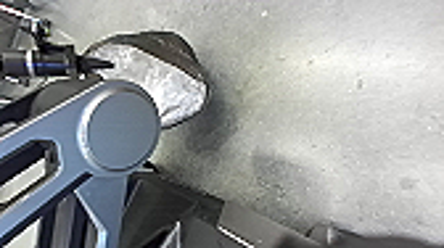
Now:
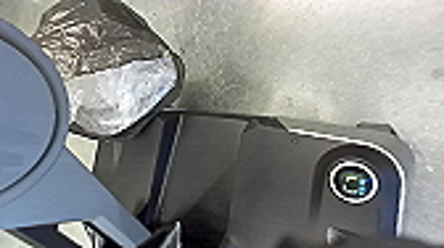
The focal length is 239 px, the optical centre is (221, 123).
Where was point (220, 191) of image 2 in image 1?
out of view
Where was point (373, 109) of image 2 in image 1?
[339, 208]
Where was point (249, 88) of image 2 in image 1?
[223, 158]
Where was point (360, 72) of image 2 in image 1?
[329, 165]
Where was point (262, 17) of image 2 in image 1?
[245, 91]
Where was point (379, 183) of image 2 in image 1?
out of view
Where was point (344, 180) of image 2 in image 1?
out of view
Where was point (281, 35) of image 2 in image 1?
[259, 112]
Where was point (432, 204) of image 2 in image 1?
out of view
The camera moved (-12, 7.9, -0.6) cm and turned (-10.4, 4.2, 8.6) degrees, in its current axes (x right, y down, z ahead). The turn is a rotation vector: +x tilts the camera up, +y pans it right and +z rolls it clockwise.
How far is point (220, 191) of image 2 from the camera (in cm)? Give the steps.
Same point in image 1: out of view, so can't triangulate
Depth ≈ 45.5 cm
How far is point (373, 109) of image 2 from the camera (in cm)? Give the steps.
Same point in image 1: (339, 208)
Lens distortion: small
With the camera's turn undone = (339, 208) rotated by (10.4, -4.2, -8.6) degrees = (321, 144)
Shift in x = 321 − 373 = -52 px
Pixels from centre = 321 − 221 = 100 px
Depth = (focal length × move right − pixels from centre × move ahead) / shift = (239 × (-12) − 100 × (-0.6)) / (-52) = (-2868 − (-60)) / (-52) = -2808 / (-52) = 54.0 cm
